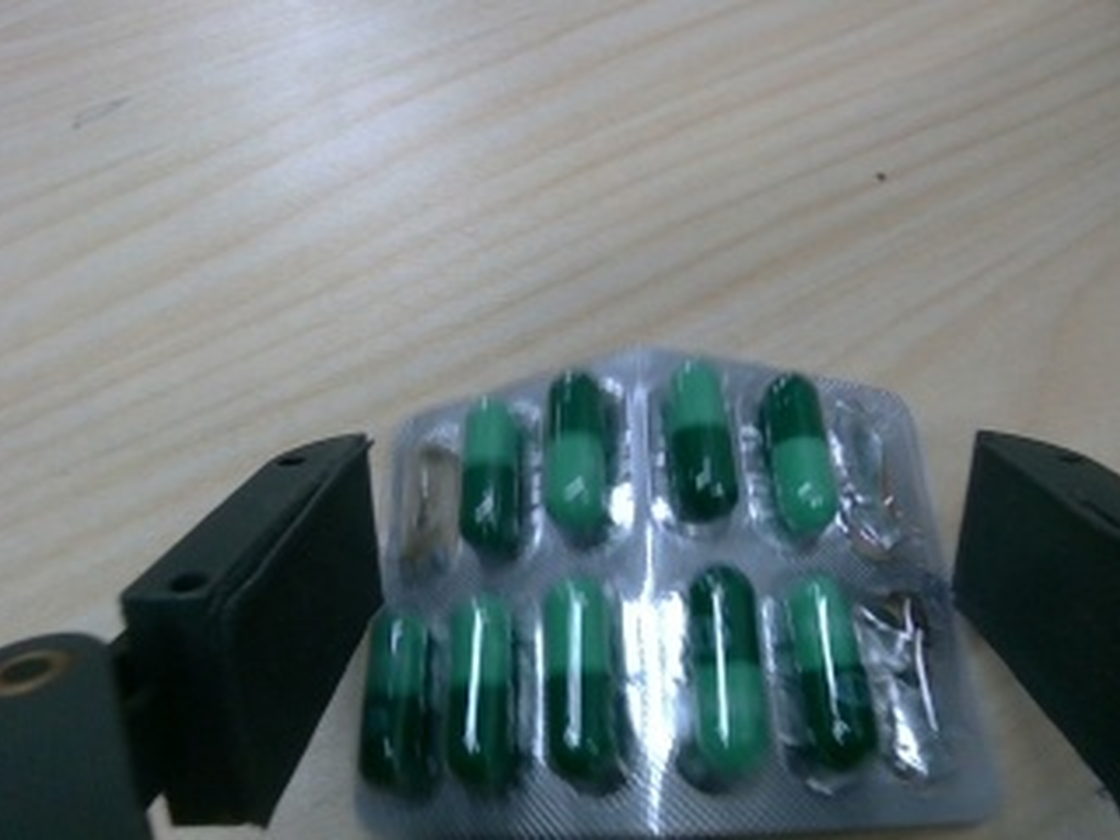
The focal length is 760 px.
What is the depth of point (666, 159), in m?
0.144
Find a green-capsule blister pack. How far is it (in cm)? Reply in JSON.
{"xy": [663, 666], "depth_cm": 8.7}
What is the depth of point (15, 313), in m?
0.133
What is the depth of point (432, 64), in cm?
15.9
